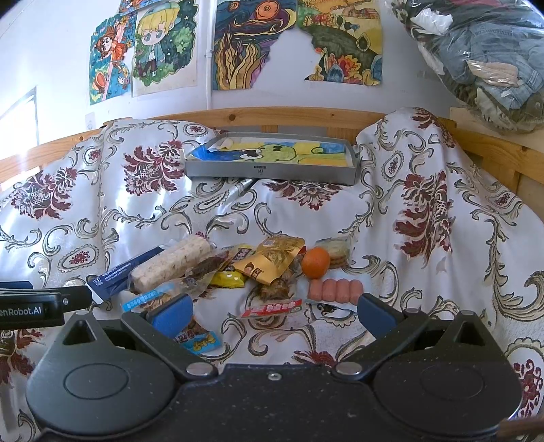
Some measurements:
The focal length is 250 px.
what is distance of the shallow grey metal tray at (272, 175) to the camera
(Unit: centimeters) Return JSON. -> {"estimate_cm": 48}
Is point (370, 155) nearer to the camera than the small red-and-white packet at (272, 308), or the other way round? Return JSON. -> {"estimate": "small red-and-white packet at (272, 308)"}
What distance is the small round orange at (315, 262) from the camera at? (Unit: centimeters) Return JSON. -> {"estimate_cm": 29}
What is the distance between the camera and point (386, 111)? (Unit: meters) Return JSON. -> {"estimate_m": 0.66}
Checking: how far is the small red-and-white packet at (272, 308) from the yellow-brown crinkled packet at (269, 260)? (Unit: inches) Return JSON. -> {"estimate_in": 2}
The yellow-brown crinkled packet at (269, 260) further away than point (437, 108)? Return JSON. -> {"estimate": false}
